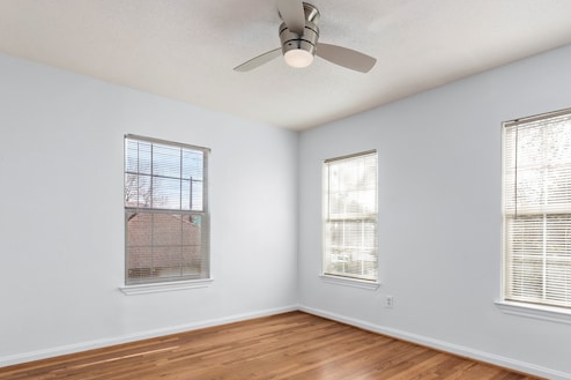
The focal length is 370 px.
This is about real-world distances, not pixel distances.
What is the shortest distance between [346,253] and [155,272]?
232cm

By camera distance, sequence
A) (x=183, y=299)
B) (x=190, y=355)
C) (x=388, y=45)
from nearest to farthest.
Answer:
(x=388, y=45), (x=190, y=355), (x=183, y=299)

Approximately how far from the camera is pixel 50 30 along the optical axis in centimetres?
296

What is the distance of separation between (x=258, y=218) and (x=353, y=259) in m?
1.38

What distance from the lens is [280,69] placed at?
11.4 ft

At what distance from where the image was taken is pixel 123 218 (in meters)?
3.95

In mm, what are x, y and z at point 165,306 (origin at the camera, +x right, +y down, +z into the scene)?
(-1326, 1307, 4160)

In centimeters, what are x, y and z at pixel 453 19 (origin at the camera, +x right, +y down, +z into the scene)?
(116, -118, 257)

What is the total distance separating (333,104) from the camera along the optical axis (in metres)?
4.35

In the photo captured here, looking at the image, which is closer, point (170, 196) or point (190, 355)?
point (190, 355)

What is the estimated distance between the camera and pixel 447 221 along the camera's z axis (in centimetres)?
356

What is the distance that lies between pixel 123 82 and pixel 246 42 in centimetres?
163

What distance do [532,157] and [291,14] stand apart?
7.64 ft

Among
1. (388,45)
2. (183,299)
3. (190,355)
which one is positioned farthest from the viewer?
(183,299)

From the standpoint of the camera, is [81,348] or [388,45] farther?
[81,348]

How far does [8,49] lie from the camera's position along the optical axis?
3301 mm

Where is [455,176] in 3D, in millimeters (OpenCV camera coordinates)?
(1658, -132, 3531)

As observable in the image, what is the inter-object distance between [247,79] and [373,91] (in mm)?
1313

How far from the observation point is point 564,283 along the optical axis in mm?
2787

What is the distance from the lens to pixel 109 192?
388 cm

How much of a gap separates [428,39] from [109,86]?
10.1 feet

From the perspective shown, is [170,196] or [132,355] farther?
[170,196]

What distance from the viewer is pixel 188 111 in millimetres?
4491
